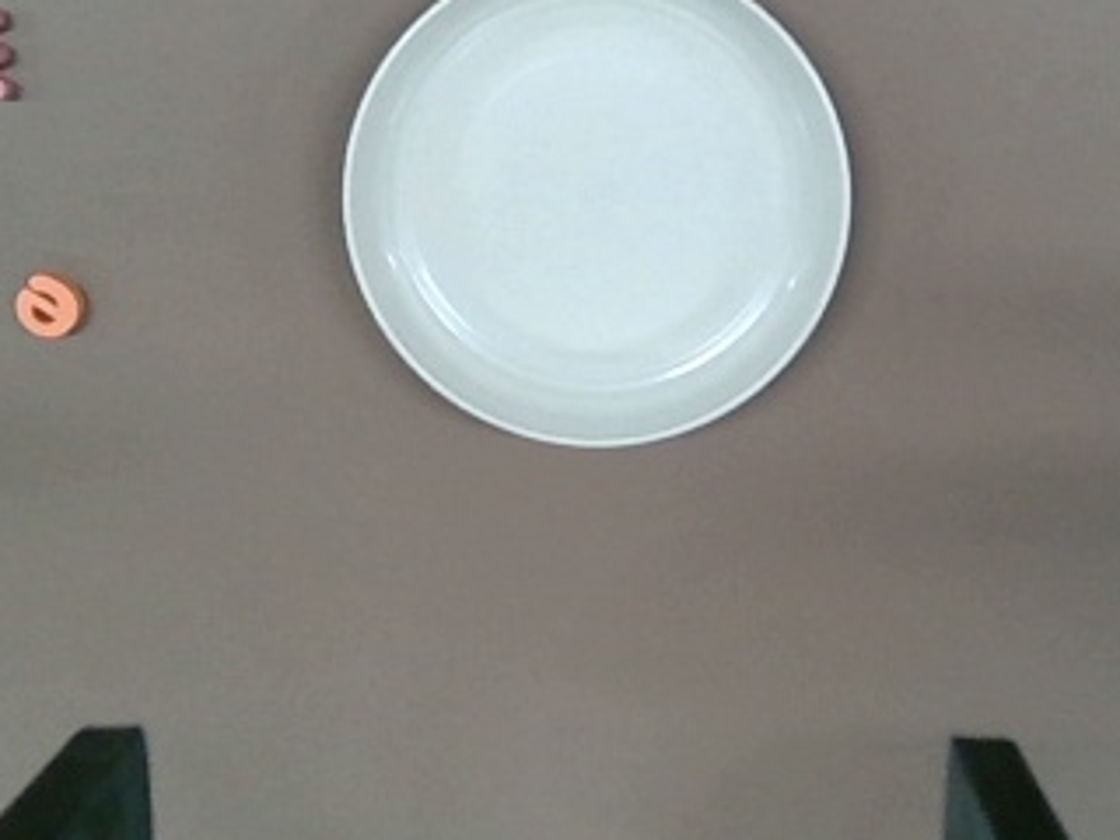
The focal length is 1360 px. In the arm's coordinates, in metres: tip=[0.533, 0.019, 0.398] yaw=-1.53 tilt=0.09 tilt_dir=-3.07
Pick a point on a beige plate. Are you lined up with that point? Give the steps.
Beige plate: pixel (600, 197)
Where the gripper would land: (610, 218)
Gap right in the image: about -0.005 m
Gap up in the image: about 0.009 m
Image right, in the arm's axes = (cos(yaw), sin(yaw)) = (cos(-1.53), sin(-1.53)) = (0.041, -0.999)
Image up, in the arm's axes = (-sin(yaw), cos(yaw)) = (0.999, 0.041)
Move = gap right * image right + gap up * image up = -0.005 * (0.041, -0.999) + 0.009 * (0.999, 0.041) = (0.009, 0.005) m
Goal = tip + move = (0.533, 0.019) + (0.009, 0.005) = (0.542, 0.024) m
Distance to move = sqrt(0.009^2 + 0.005^2) = 0.010 m
Lined up (within 0.02 m)? 0.010 < 0.02, so yes
